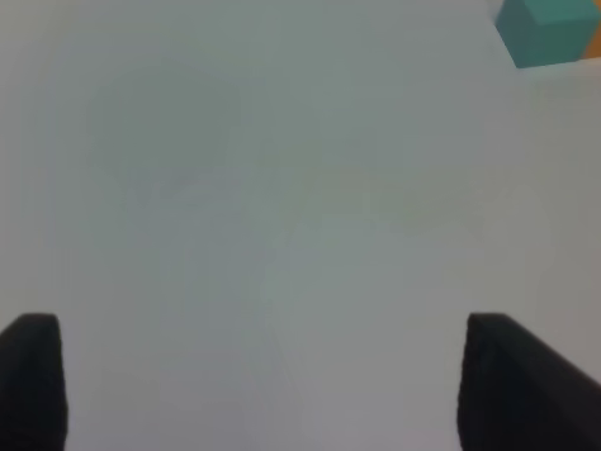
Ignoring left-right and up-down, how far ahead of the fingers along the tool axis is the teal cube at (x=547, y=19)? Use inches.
13.7
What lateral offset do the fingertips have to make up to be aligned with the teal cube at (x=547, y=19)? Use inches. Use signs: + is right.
6.9
